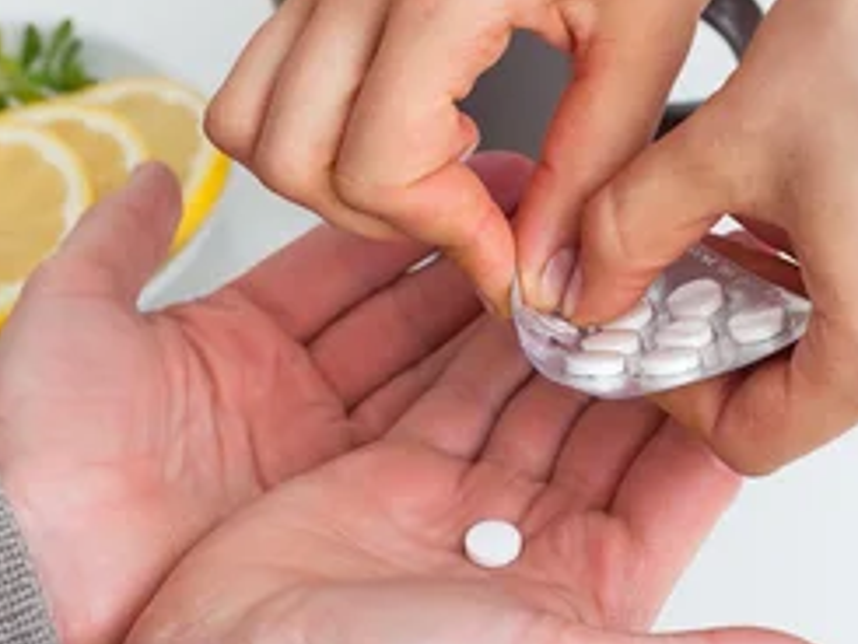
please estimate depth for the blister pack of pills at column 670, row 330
81.5 centimeters.
